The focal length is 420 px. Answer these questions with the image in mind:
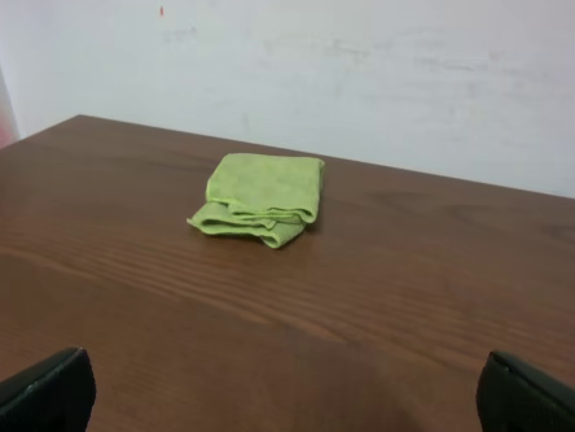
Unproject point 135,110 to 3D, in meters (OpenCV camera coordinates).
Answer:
(-0.262, -0.181, 0.724)

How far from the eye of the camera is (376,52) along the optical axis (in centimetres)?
57.3

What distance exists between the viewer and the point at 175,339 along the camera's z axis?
0.317 meters

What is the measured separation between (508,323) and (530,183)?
12.32 inches

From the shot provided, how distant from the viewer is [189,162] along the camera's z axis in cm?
58.2

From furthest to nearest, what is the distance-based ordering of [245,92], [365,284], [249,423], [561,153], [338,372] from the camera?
[245,92] → [561,153] → [365,284] → [338,372] → [249,423]

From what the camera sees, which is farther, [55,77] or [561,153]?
[55,77]

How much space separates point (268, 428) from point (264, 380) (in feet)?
0.116

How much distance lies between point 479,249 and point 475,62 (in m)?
0.256

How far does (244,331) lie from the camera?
32.7 centimetres

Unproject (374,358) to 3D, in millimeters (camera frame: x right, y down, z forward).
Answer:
(65, 107, 313)

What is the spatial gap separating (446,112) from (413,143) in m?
0.060

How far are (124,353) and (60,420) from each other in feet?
0.785

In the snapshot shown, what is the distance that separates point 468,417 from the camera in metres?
0.276

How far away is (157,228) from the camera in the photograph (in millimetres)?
439

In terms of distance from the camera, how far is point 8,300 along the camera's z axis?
33.8 cm

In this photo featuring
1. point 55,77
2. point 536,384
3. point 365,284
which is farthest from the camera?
point 55,77

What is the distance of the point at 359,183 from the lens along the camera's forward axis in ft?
1.836

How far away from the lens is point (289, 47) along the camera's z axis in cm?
60.3

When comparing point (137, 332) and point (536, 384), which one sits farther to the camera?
point (137, 332)

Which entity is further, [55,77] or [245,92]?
[55,77]

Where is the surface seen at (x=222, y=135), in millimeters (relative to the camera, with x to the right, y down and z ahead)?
(-108, -132, 697)

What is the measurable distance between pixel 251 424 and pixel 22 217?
0.342m
